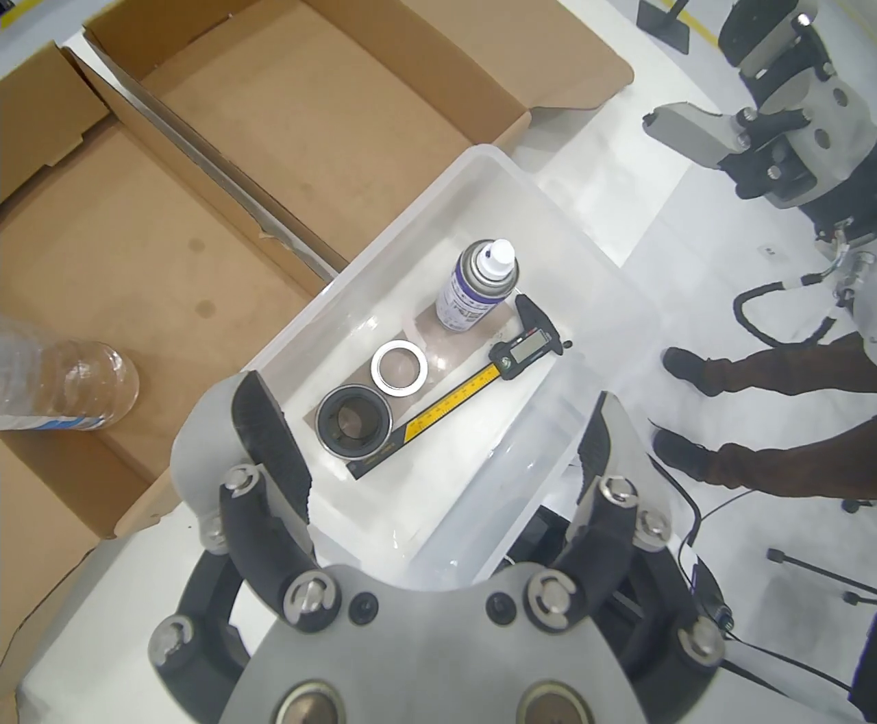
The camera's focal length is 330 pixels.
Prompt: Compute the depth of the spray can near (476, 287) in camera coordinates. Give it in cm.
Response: Roughly 21.9 cm.

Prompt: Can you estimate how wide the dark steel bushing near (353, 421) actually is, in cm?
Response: Probably around 5.0 cm.

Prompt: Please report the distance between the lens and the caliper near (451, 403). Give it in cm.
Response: About 29.7 cm.

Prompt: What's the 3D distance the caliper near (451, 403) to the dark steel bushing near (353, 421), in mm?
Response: ~93 mm

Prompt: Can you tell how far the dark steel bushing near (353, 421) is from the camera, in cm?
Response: The depth is 24.3 cm.

